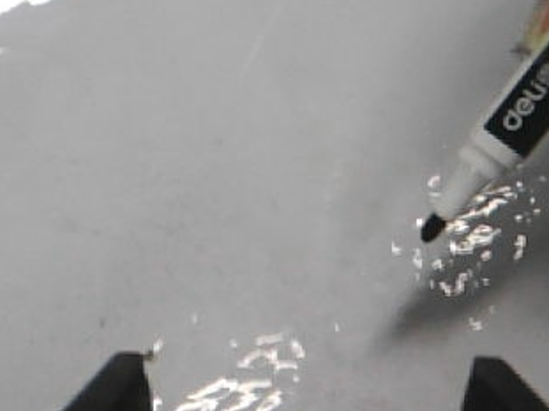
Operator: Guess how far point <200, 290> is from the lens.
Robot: About 0.226 m
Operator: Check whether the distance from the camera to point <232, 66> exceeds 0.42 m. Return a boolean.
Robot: False
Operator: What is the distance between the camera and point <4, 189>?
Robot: About 0.218 m
